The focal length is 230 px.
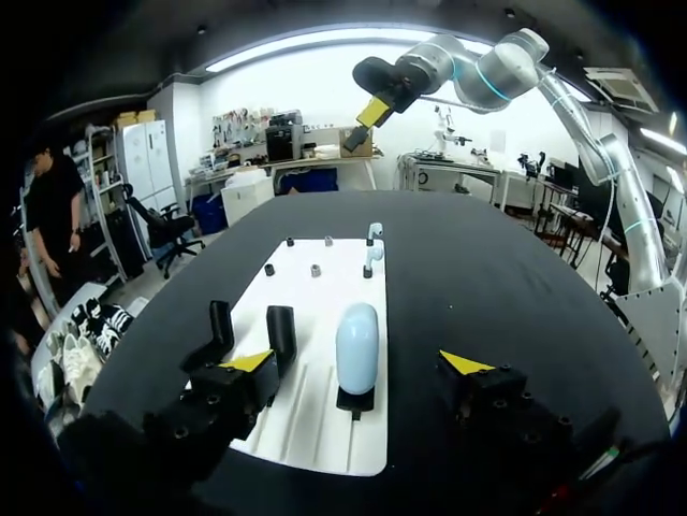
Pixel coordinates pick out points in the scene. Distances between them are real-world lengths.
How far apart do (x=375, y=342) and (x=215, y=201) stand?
123.58 inches

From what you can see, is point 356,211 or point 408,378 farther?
point 356,211

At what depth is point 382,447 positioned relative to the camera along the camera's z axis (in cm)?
10.6

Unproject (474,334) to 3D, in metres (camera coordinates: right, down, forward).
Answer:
(0.108, 0.060, 0.186)

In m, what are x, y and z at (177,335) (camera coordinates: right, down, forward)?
(-0.201, 0.072, 0.183)

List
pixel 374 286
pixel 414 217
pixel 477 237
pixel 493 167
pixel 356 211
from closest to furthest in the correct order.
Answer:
pixel 374 286, pixel 477 237, pixel 414 217, pixel 356 211, pixel 493 167

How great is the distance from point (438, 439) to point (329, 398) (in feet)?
0.262

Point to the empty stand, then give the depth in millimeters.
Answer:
(280, 329), 152 millimeters

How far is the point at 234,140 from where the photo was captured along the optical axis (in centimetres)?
264.0

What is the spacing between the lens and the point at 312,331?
0.190m

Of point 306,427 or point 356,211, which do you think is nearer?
point 306,427

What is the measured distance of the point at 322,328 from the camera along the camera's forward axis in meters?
0.193

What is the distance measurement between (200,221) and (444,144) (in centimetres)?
327.1

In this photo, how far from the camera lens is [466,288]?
0.803 ft

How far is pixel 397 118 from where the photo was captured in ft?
7.979

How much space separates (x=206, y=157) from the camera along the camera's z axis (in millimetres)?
2633

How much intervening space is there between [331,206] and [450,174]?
284.2cm

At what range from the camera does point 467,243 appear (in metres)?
0.346
